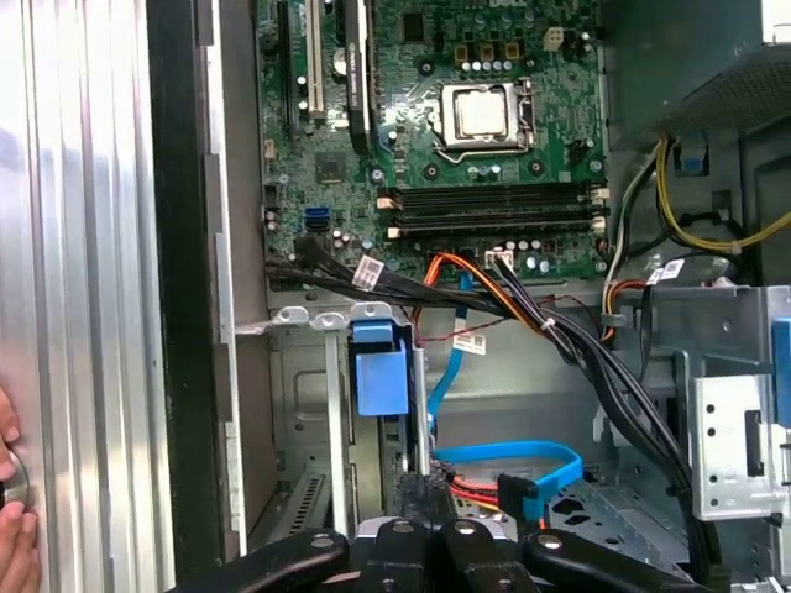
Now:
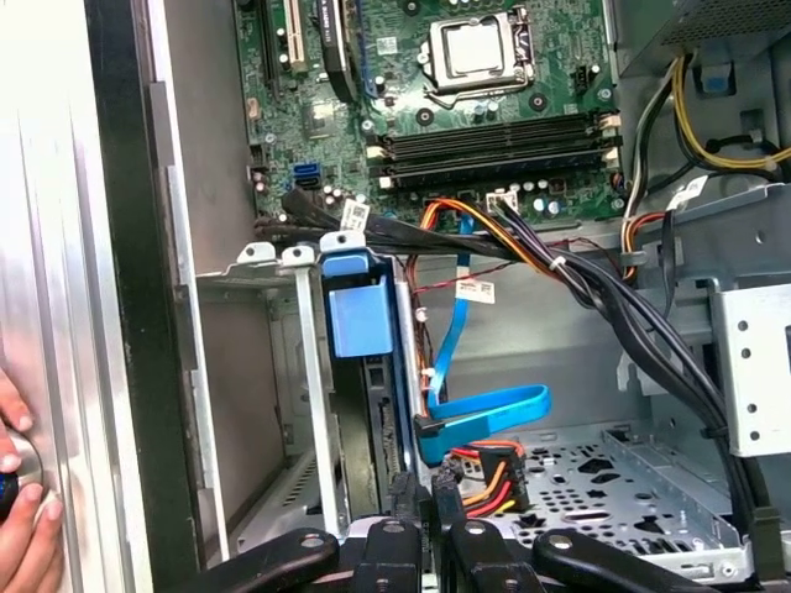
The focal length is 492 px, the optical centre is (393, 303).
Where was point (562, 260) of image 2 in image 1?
[552, 321]
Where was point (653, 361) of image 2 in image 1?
[627, 422]
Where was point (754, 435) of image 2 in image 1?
[713, 502]
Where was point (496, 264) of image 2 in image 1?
[491, 320]
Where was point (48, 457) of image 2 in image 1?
[35, 471]
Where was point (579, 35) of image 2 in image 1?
[576, 109]
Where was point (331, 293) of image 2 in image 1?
[358, 357]
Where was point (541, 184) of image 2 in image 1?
[535, 244]
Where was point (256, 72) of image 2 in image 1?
[274, 114]
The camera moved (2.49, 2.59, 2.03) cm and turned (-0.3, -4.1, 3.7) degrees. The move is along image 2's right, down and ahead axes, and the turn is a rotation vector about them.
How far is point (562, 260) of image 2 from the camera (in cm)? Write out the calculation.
In image 1: (552, 321)
Lens distortion: small
Without the rotation = (552, 321) rotated by (0.3, 4.1, -3.7) degrees = (593, 307)
Shift in y = 307 - 260 = 47 px
Pixels from centre = 307 - 303 = 4 px
Depth = (focal length · move down - pixels from centre · move ahead) / shift = (492 · 2.59 - 4 · 2.03) / 47 = (1274.28 - 8.12) / 47 = 1266.16 / 47 = 26.9 cm
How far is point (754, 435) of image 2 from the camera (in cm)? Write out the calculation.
In image 1: (713, 502)
Lens distortion: small
Without the rotation = (713, 502) rotated by (0.3, 4.1, -3.7) degrees = (778, 486)
Shift in y = 486 - 435 = 51 px
Pixels from centre = 486 - 303 = 183 px
Depth = (focal length · move down - pixels from centre · move ahead) / shift = (492 · 2.59 - 183 · 2.03) / 51 = (1274.28 - 371.49) / 51 = 902.79 / 51 = 17.7 cm
